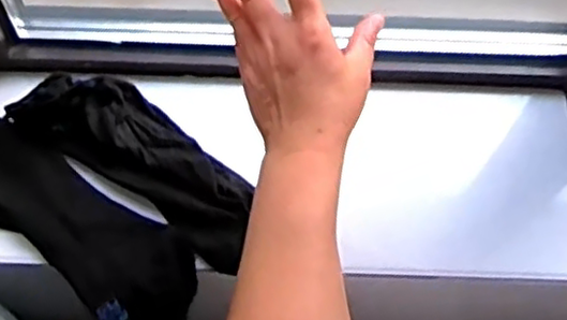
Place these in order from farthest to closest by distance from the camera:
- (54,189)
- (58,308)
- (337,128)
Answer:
(58,308) → (54,189) → (337,128)

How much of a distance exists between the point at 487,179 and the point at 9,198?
395mm

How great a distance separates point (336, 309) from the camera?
1.463 feet

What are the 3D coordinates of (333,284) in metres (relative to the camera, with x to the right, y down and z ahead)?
(0.030, 0.075, 0.455)

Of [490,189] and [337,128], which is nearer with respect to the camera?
[337,128]

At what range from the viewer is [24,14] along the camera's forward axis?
2.148 feet

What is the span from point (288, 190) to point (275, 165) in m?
0.02

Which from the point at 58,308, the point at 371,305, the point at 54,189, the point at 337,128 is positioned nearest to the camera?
the point at 337,128

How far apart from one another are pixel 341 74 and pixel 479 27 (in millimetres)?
235

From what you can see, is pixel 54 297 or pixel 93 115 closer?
pixel 93 115

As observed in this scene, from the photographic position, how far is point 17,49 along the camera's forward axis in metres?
0.64

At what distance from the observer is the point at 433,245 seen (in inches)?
24.38

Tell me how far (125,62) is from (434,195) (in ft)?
0.95

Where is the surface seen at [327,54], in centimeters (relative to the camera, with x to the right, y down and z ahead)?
(2.8, -6.8, 49.0)

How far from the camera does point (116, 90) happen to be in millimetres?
611

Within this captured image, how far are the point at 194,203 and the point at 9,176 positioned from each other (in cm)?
15.3

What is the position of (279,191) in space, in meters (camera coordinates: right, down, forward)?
(-0.003, 0.020, 0.471)

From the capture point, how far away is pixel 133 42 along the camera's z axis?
0.65 m

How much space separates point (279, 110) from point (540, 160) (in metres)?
0.27

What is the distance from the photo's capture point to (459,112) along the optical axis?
26.00 inches

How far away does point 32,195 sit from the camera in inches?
23.29

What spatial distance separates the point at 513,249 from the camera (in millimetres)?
617
